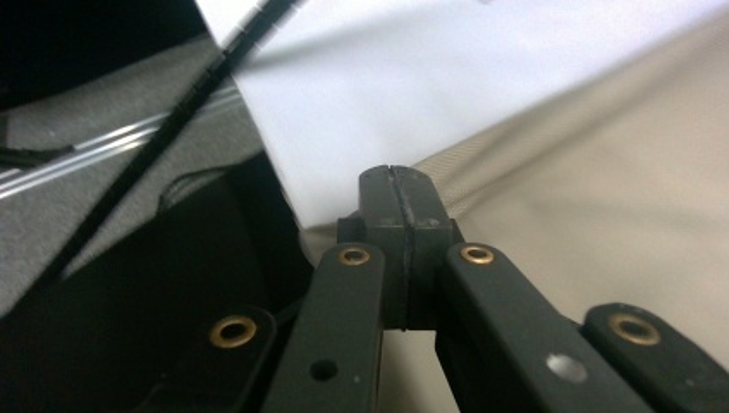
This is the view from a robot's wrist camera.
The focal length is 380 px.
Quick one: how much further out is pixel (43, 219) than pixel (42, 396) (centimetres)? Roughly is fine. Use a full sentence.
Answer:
The difference in camera distance, pixel (43, 219) minus pixel (42, 396), is 78 centimeters.
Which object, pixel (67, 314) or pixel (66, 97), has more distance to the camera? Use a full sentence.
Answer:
Comparing pixel (66, 97) and pixel (67, 314), the more distant object is pixel (66, 97).
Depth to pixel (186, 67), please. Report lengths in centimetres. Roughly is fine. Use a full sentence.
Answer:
Seen from the camera, pixel (186, 67) lies at a depth of 116 centimeters.
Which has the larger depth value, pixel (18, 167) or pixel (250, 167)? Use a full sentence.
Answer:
In terms of distance to the camera, between pixel (18, 167) and pixel (250, 167) the larger belongs to pixel (18, 167).
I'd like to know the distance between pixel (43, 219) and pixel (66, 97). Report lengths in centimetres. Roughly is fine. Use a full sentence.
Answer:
The vector from pixel (43, 219) to pixel (66, 97) has a length of 38 centimeters.
